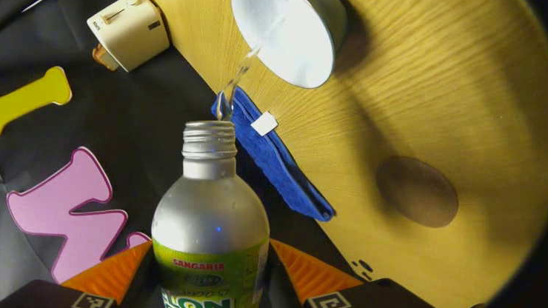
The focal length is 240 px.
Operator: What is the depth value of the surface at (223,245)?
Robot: It's 9.4 cm away.
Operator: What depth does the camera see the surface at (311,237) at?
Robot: 46.6 cm or so.
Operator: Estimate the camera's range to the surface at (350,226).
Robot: I'd say 37.7 cm.
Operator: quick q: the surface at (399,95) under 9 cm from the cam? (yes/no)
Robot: no
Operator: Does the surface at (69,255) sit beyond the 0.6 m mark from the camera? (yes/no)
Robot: no
